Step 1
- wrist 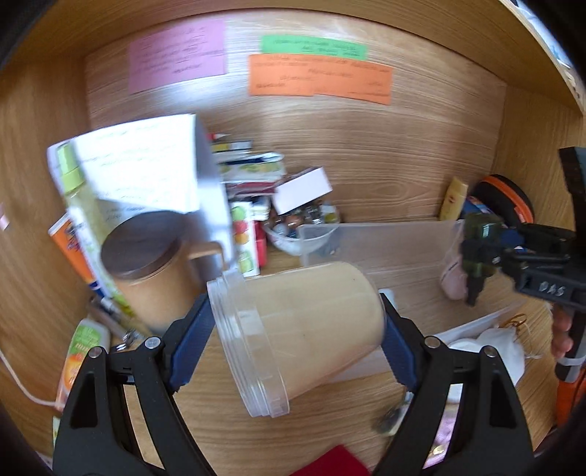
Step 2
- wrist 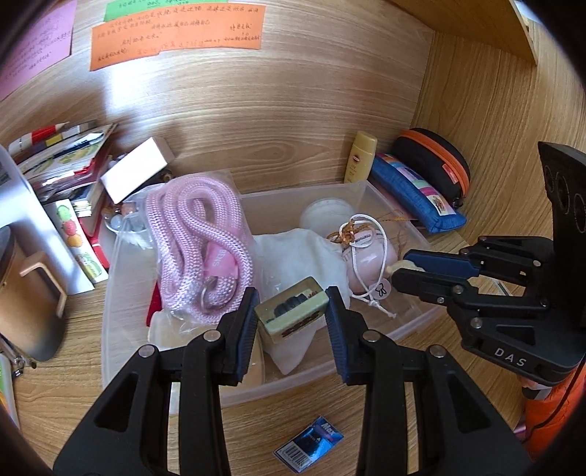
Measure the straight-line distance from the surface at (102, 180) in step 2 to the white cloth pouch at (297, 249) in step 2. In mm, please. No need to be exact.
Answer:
203
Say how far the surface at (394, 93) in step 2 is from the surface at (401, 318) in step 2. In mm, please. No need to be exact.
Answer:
362
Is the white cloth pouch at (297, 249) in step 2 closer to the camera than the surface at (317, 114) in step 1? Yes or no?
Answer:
Yes
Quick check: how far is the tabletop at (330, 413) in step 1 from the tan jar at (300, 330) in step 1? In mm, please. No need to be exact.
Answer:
145
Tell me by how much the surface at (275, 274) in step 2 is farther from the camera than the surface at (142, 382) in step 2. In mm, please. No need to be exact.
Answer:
109
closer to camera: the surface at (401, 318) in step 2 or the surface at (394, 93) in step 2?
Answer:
surface at (401, 318) in step 2
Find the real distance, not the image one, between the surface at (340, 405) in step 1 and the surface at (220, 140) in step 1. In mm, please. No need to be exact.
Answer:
319
